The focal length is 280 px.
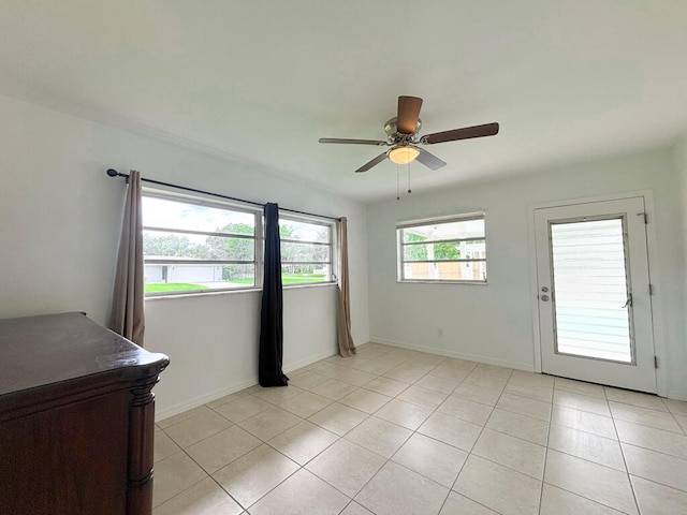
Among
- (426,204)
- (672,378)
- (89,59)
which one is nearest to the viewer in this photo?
(89,59)

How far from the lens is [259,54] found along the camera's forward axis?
5.08ft

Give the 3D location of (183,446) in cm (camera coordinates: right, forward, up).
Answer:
(-119, 207, -141)

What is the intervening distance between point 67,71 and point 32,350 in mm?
1661

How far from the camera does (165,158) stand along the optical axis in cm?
254

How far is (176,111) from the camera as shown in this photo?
81.4 inches

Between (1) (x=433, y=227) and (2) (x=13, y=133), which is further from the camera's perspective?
(1) (x=433, y=227)

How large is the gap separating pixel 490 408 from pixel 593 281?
1.88 metres

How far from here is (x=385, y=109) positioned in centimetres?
204

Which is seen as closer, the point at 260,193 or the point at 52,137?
the point at 52,137

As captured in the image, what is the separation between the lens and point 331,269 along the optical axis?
14.3 feet

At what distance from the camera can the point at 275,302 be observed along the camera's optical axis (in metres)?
3.16

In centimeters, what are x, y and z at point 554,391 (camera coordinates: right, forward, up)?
(222, 293, -141)

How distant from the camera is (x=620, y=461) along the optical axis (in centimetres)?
187

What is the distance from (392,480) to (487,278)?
287 centimetres

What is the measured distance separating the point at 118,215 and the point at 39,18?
1.29 meters

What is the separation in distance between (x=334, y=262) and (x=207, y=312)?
6.69 ft

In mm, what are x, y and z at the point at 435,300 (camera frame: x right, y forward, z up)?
(1401, 4254, -664)

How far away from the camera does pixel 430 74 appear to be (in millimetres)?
1700

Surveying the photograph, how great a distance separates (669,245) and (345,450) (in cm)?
363

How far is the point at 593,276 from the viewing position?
3.10 meters

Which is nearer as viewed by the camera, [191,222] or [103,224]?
[103,224]

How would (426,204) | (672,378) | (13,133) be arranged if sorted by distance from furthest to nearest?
1. (426,204)
2. (672,378)
3. (13,133)
